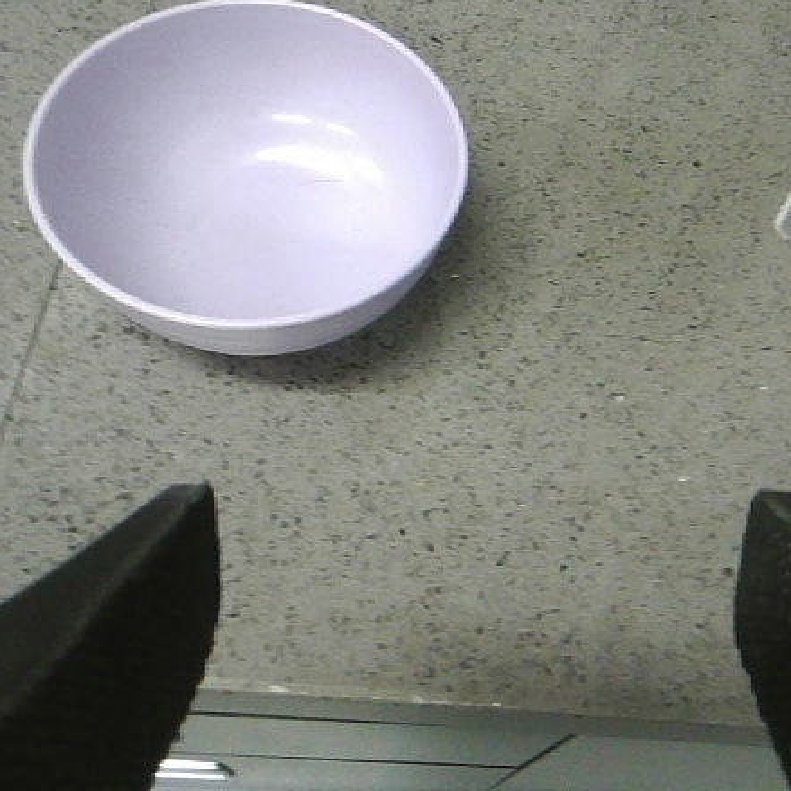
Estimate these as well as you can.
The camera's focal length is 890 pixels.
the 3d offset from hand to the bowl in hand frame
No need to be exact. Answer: Left 85 mm, up 10 mm, forward 226 mm
